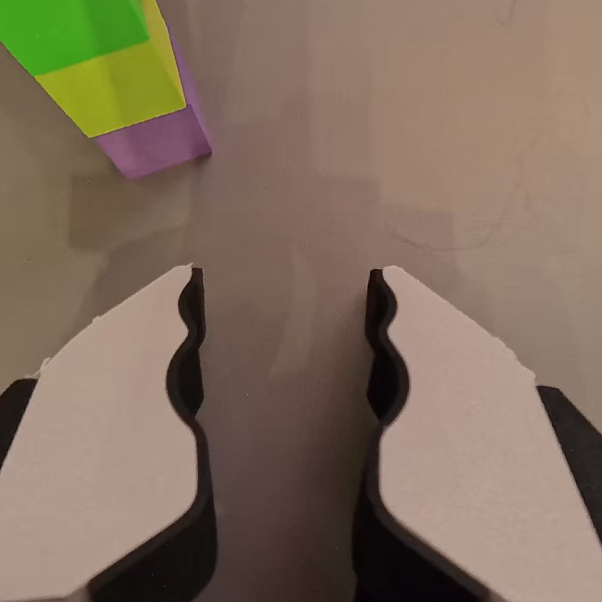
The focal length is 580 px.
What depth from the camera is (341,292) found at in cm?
15.1

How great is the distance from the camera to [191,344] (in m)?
0.10

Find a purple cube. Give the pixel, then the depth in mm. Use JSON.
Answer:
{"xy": [159, 143], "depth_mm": 150}

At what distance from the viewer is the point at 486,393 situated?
0.09m

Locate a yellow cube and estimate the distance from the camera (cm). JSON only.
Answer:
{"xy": [111, 90], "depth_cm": 12.6}

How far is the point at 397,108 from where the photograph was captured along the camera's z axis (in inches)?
6.41

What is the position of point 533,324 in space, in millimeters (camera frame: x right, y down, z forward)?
(57, 6, 144)

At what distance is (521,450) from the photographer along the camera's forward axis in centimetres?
8.1

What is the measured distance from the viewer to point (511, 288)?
14.7 centimetres

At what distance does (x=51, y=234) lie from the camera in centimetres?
16.5

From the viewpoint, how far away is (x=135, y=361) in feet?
0.31

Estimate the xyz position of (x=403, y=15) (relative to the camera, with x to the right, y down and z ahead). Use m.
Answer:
(0.029, -0.081, 0.170)
